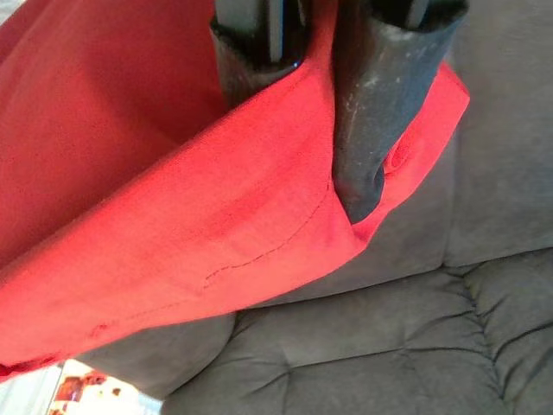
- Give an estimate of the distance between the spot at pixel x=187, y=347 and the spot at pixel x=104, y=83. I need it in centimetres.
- Around 71.0 cm, point to point.
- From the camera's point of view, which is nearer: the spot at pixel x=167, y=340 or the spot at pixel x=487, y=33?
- That would be the spot at pixel x=487, y=33.
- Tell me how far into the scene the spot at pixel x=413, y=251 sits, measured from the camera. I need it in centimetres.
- 63.3 cm.
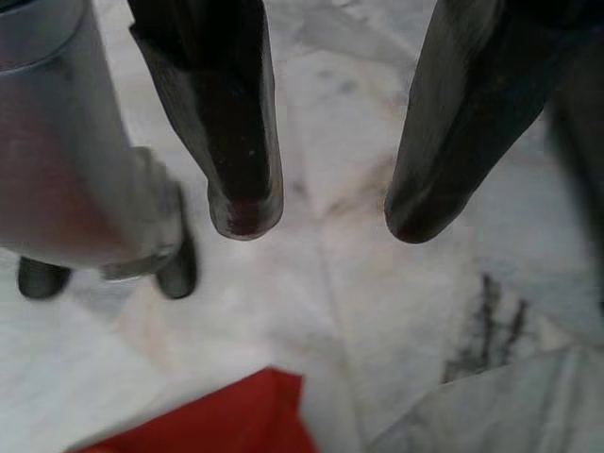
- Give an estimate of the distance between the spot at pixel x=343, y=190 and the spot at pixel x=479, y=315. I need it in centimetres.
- Around 32.0 cm, point to point.
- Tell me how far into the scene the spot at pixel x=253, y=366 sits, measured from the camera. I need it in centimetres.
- 58.1 cm.
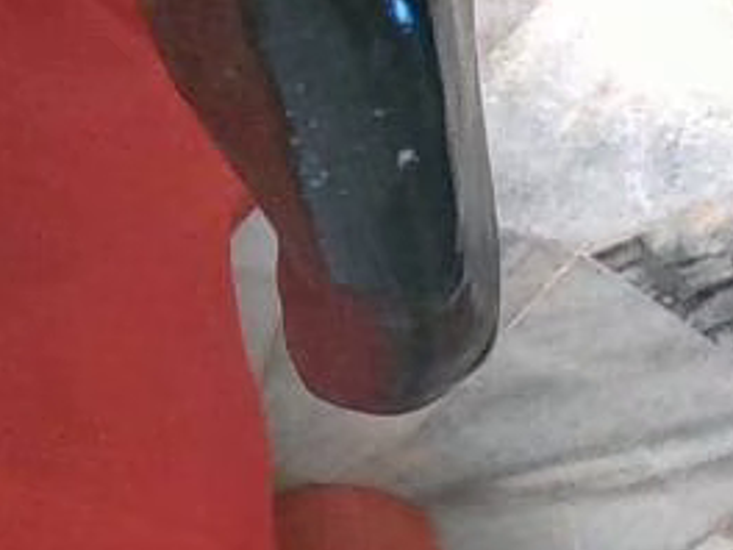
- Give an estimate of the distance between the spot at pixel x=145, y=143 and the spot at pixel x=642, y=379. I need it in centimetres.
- Around 49.9 cm, point to point.
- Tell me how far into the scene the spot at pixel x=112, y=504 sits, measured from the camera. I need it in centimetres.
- 31.2 cm.
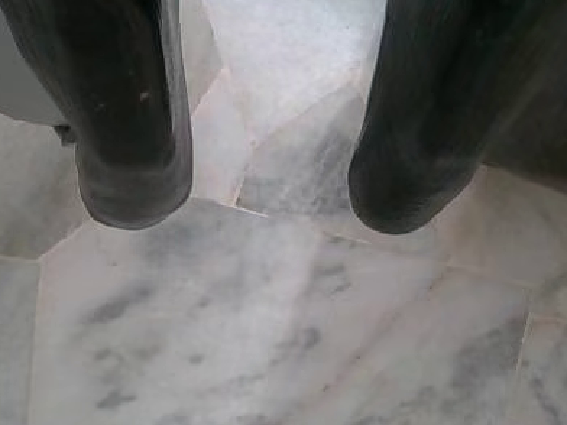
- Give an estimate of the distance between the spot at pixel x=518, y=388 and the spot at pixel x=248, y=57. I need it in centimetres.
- Around 48.6 cm, point to point.
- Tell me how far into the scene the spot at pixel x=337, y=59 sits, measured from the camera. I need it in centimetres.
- 64.3 cm.
